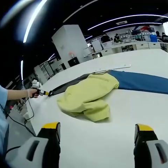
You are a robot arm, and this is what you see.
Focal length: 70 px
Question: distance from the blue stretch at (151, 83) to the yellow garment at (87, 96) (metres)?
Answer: ~0.277 m

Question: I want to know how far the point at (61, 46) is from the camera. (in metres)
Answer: 2.858 m from the camera.

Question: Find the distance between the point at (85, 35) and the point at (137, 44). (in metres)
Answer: Close to 4.514 m.

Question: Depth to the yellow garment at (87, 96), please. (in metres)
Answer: That's 0.315 m.

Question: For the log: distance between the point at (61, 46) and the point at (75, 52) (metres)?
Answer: 0.806 m

